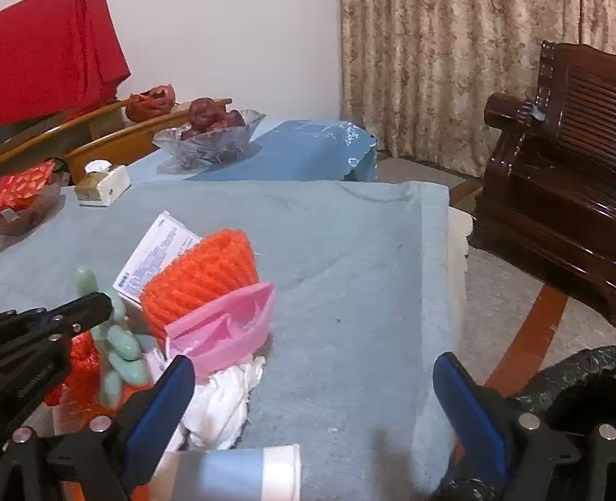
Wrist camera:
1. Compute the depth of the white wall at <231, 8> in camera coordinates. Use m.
1.504m.
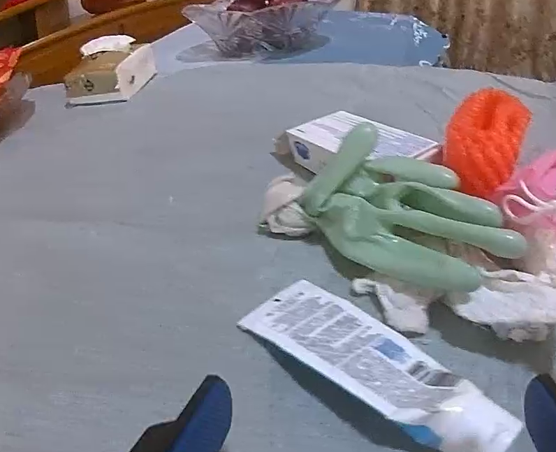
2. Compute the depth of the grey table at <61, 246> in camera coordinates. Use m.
0.292m.
